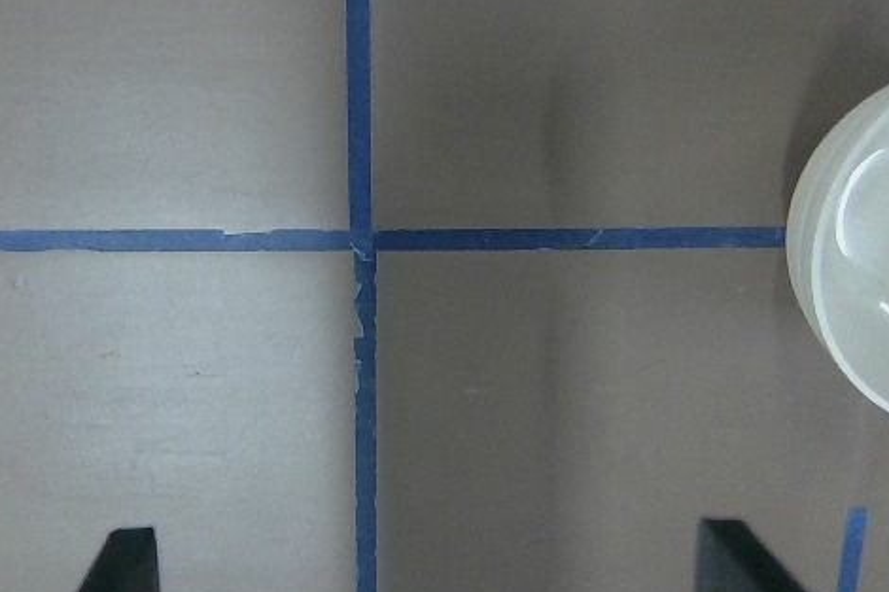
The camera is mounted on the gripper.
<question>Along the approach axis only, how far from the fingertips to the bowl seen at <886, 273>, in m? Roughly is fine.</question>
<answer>0.24 m</answer>
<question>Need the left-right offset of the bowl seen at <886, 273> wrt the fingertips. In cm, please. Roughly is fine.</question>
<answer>right: 22 cm</answer>
